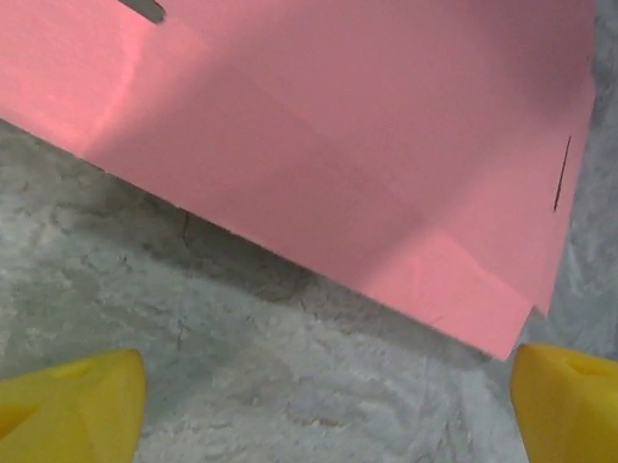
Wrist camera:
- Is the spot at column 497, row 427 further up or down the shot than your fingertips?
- Down
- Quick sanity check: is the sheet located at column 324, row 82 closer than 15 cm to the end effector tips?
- Yes
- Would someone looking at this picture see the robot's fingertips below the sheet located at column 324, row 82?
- Yes
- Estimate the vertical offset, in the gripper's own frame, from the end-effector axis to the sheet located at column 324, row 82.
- Up 4.8 cm
